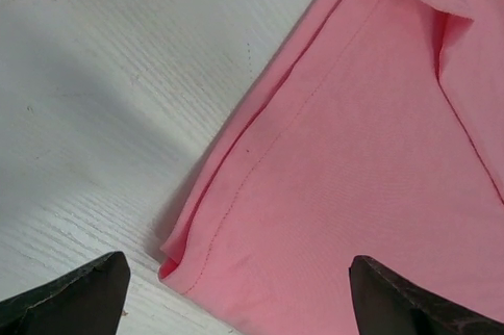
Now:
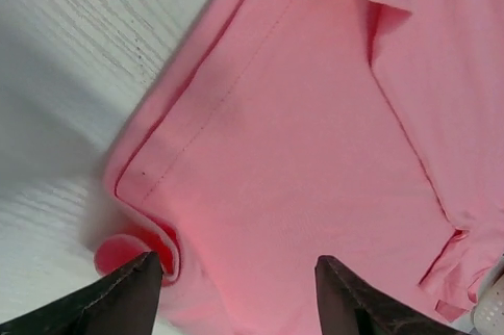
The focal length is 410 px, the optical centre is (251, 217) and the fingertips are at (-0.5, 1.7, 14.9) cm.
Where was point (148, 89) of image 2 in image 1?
[255, 80]
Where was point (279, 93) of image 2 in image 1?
[359, 94]
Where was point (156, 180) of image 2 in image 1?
[257, 160]
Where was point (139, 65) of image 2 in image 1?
[250, 60]
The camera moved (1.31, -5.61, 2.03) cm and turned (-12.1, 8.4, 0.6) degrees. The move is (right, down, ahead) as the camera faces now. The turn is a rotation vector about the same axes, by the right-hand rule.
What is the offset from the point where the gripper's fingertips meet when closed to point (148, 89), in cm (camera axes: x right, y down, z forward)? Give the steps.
Same point in image 1: (255, 80)
Lens distortion: small
Without the rotation = (255, 80) rotated by (12.1, -8.4, -0.6) degrees = (190, -27)
Shift in y = -27 - 89 = -116 px
Pixels from centre = -27 - 217 = -244 px
Depth = (focal length * move down - pixels from centre * move ahead) / shift = (410 * (-5.61) - (-244) * 2.03) / (-116) = (-2300.1 - (-495.32)) / (-116) = -1804.78 / (-116) = 15.6 cm
Right of the camera = (x - centre x) * depth / focal length = (148 - 251) * 15.6 / 410 = -3.9 cm
Down from the camera = (y - centre y) * depth / focal length = (89 - 217) * 15.6 / 410 = -4.9 cm
Offset = (right, down, depth) - fingertips = (-3.9, -4.9, 15.6) - (-0.5, 1.7, 14.9) = (-3.4, -6.6, 0.7) cm
Between the fingers? no
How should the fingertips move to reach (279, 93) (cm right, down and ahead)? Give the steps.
Same point in image 1: (359, 94)
Lens distortion: small
Without the rotation = (359, 94) rotated by (12.1, -8.4, -0.6) degrees = (301, -4)
Shift in y = -4 - 93 = -97 px
Pixels from centre = -4 - 217 = -221 px
Depth = (focal length * move down - pixels from centre * move ahead) / shift = (410 * (-5.61) - (-221) * 2.03) / (-97) = (-2300.1 - (-448.63)) / (-97) = -1851.47 / (-97) = 19.1 cm
Right of the camera = (x - centre x) * depth / focal length = (279 - 251) * 19.1 / 410 = 1.3 cm
Down from the camera = (y - centre y) * depth / focal length = (93 - 217) * 19.1 / 410 = -5.8 cm
Offset = (right, down, depth) - fingertips = (1.3, -5.8, 19.1) - (-0.5, 1.7, 14.9) = (1.8, -7.5, 4.2) cm
Between the fingers? no
